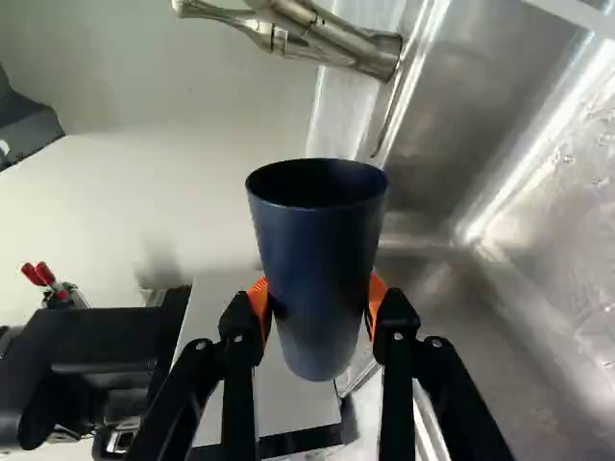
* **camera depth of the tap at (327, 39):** 24 centimeters.
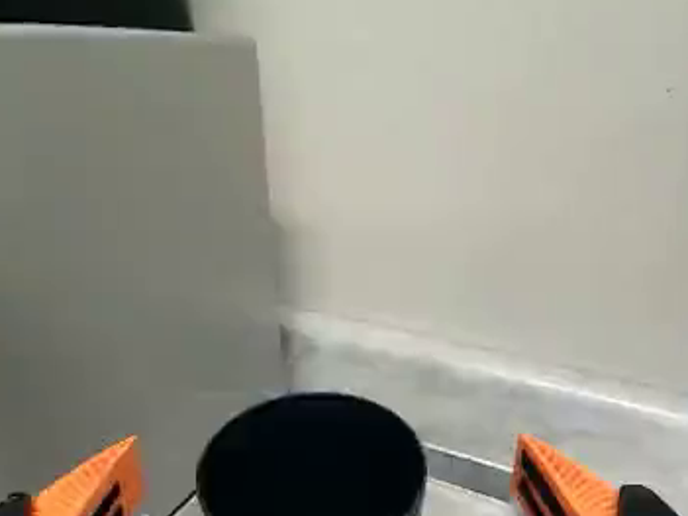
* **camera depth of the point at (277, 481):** 21 centimeters.
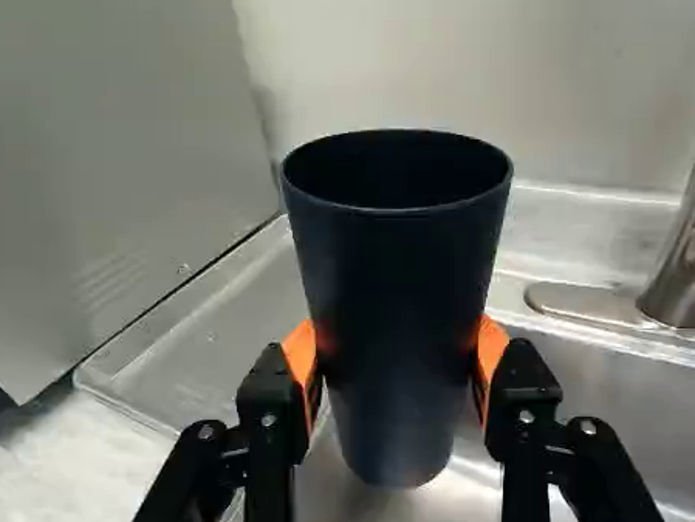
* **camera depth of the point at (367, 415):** 14 centimeters.
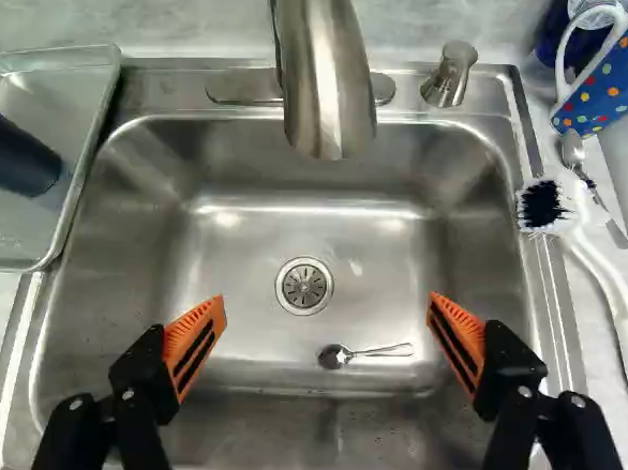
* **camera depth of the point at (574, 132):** 31 centimeters.
